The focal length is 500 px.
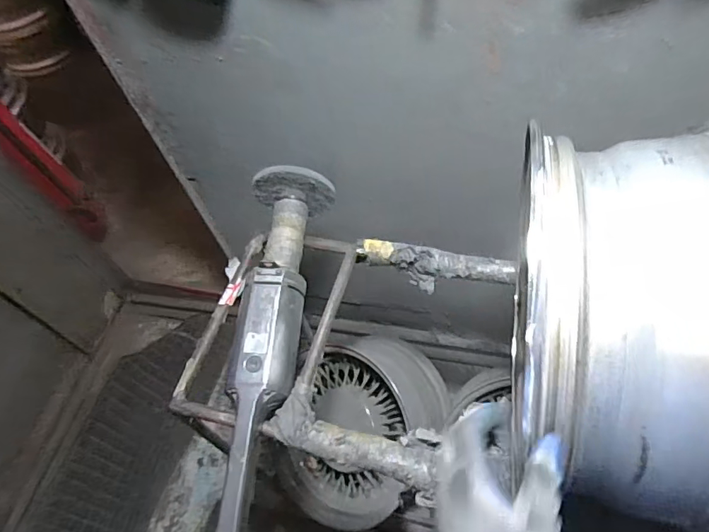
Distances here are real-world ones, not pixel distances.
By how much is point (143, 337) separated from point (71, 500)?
0.458m

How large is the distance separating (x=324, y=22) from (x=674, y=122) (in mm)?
558

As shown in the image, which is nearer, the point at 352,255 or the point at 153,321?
the point at 352,255

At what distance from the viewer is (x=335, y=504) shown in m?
1.086

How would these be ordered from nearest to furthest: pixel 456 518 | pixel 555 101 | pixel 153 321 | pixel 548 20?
pixel 456 518 < pixel 548 20 < pixel 555 101 < pixel 153 321

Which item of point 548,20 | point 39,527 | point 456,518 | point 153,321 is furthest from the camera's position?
point 153,321

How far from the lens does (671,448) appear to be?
0.380 metres

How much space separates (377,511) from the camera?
1024mm

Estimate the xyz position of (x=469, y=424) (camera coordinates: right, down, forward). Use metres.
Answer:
(0.094, 0.128, 0.406)

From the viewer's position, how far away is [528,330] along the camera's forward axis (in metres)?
0.375

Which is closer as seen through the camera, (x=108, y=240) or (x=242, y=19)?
(x=242, y=19)

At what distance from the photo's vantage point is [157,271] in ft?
5.612

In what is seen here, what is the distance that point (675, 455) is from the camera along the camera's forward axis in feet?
1.253

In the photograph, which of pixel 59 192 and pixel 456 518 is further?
pixel 59 192

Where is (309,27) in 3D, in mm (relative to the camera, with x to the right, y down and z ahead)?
(-70, -374, 771)

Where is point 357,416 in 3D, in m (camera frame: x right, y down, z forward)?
(0.009, 0.309, 1.048)

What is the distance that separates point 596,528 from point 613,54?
3.165 feet

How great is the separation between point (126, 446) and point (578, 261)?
1.406 m

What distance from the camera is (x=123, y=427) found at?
1.460 metres

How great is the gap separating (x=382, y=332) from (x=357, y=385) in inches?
13.84

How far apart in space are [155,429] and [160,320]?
1.125 ft

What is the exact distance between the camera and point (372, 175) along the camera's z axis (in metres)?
0.989

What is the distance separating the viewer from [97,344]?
62.12 inches
